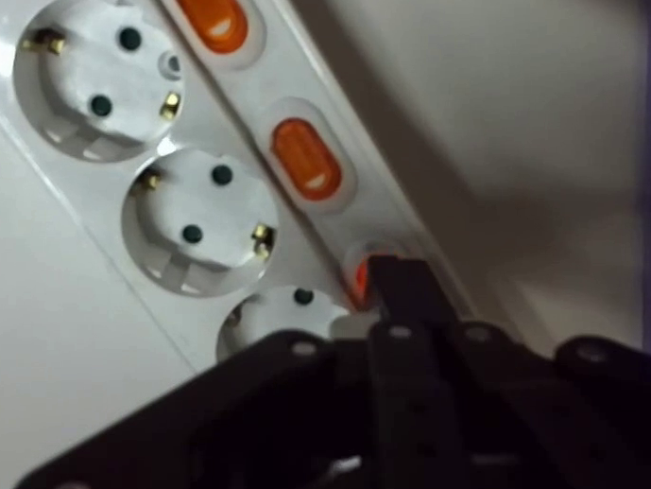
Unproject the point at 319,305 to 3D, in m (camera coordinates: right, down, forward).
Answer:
(-0.002, 0.017, 0.196)

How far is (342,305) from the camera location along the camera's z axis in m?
0.189

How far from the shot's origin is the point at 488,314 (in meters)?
0.225

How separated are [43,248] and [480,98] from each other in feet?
0.461

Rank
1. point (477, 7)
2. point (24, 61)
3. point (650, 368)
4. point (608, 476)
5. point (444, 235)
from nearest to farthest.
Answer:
point (608, 476) → point (650, 368) → point (24, 61) → point (477, 7) → point (444, 235)

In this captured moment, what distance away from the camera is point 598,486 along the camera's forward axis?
85 mm

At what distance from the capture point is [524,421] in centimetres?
9.9

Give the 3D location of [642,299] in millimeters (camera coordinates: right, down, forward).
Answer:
(99, 17, 225)

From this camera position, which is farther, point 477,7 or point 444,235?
point 444,235

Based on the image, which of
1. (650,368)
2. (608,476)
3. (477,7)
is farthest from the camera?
(477,7)

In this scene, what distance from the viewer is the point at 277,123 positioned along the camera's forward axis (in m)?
0.172

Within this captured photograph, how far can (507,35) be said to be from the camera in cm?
19.4

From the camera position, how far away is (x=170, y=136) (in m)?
0.173

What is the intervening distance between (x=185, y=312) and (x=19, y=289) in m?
0.069

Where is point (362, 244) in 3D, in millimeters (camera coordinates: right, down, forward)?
(9, 0, 184)

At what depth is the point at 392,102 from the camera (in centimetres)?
19.9

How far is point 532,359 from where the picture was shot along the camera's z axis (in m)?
0.125

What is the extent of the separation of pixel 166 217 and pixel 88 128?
3.1 centimetres

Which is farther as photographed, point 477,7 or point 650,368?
point 477,7

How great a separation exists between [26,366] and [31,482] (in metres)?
0.157

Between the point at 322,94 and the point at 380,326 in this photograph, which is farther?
the point at 322,94

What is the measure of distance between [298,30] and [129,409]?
144 mm

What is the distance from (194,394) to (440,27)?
0.427ft
